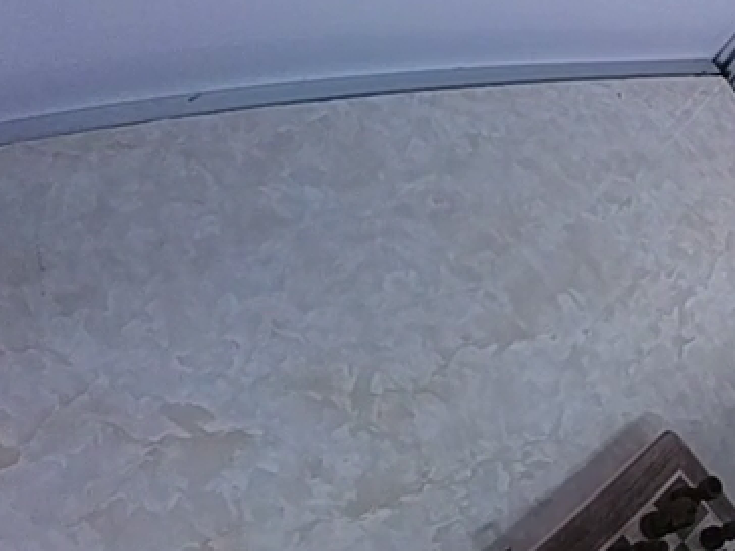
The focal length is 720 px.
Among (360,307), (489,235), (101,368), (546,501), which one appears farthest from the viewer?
(489,235)

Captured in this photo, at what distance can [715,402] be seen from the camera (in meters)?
0.466

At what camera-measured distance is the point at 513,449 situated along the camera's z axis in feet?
1.324

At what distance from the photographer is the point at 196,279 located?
406mm

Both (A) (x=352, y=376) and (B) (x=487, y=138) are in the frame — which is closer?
(A) (x=352, y=376)

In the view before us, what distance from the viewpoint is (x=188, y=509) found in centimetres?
33.6

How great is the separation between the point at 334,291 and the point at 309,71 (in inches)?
7.85

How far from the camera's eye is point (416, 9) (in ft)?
1.715

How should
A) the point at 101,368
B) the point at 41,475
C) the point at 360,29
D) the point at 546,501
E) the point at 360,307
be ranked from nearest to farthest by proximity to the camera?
the point at 41,475
the point at 101,368
the point at 546,501
the point at 360,307
the point at 360,29

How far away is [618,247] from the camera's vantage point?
0.521m

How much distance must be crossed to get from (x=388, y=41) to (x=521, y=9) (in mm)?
125

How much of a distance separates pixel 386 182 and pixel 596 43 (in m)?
0.319

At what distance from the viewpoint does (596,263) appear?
1.650 feet

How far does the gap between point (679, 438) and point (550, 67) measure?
1.241 feet

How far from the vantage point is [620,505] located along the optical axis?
1.229 ft

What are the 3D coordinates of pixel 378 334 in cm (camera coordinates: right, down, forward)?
(0.6, 3.4, 42.1)

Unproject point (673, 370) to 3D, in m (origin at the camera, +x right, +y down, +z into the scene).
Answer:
(0.215, 0.069, 0.470)

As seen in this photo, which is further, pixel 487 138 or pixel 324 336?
pixel 487 138

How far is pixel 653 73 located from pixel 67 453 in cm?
66.1

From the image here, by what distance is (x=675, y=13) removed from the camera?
0.655 metres

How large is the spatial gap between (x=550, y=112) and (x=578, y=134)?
0.102 ft

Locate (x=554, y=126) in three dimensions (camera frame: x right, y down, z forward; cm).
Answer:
(15.5, -12.5, 57.4)
